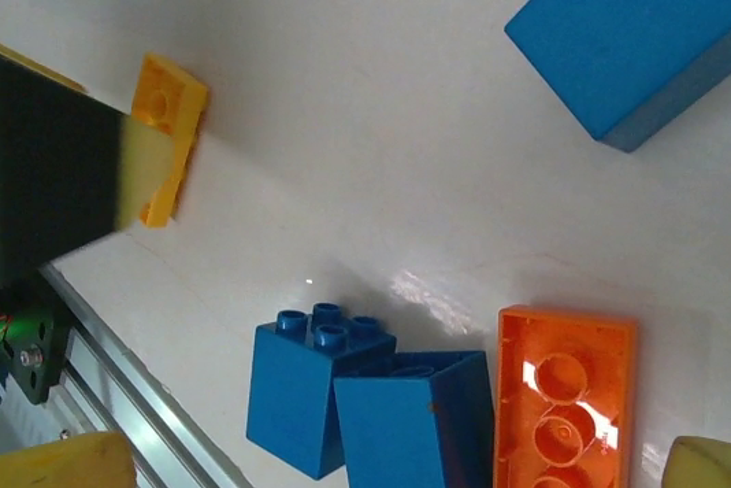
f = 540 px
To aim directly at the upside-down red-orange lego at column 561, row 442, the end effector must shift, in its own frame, down.
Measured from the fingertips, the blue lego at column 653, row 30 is 3.5 in away.
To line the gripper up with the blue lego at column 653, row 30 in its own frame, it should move 1.8 in right and 2.7 in up.
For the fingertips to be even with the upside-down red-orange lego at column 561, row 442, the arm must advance 1.3 in.
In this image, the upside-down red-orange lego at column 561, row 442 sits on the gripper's right.
